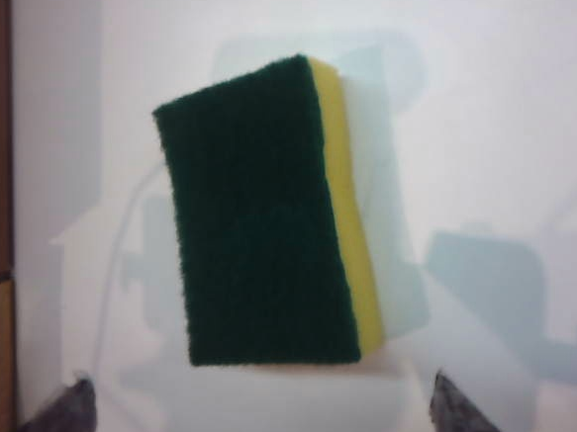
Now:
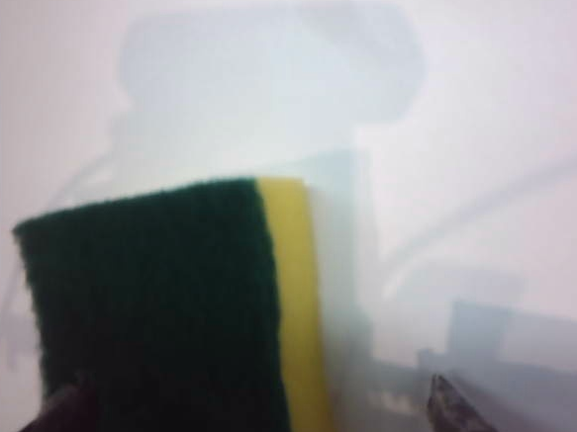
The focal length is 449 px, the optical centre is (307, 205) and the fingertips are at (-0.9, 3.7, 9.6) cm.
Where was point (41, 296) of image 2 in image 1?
[171, 155]
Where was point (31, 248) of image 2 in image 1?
[163, 124]
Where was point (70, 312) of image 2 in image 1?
[192, 164]
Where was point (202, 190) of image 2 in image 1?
[273, 67]
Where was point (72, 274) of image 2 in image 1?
[193, 137]
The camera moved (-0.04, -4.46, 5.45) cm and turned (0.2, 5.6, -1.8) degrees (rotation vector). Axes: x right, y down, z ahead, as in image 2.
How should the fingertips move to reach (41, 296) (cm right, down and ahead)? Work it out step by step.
In image 1: (171, 155)
Lens distortion: small
Corrected for the turn = (171, 155) rotated by (-0.2, -5.6, 1.8) degrees = (123, 150)
Shift in y = 150 − 296 = -146 px
Pixels from centre = 150 − 205 = -55 px
Depth = (focal length × move down − pixels from centre × move ahead) / shift = (449 × (-4.46) − (-55) × 5.45) / (-146) = (-2002.54 − (-299.75)) / (-146) = -1702.79 / (-146) = 11.7 cm
Right of the camera = (x − centre x) × depth / focal length = (41 − 307) × 11.7 / 449 = -6.9 cm
Down from the camera = (y − centre y) × depth / focal length = (296 − 205) × 11.7 / 449 = 2.4 cm
Offset = (right, down, depth) − fingertips = (-6.9, 2.4, 11.7) − (-0.9, 3.7, 9.6) = (-6.0, -1.3, 2.1) cm
Would closing now pinch that exact spot? no
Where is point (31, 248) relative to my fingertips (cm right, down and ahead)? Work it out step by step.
In image 1: (163, 124)
Lens distortion: small
Corrected for the turn = (163, 124) rotated by (-0.2, -5.6, 1.8) degrees = (116, 117)
Shift in y = 117 − 248 = -131 px
Pixels from centre = 117 − 205 = -88 px
Depth = (focal length × move down − pixels from centre × move ahead) / shift = (449 × (-4.46) − (-88) × 5.45) / (-131) = (-2002.54 − (-479.6)) / (-131) = -1522.94 / (-131) = 11.6 cm
Right of the camera = (x − centre x) × depth / focal length = (31 − 307) × 11.6 / 449 = -7.1 cm
Down from the camera = (y − centre y) × depth / focal length = (248 − 205) × 11.6 / 449 = 1.1 cm
Offset = (right, down, depth) − fingertips = (-7.1, 1.1, 11.6) − (-0.9, 3.7, 9.6) = (-6.2, -2.6, 2.0) cm
Would closing now pinch that exact spot? no
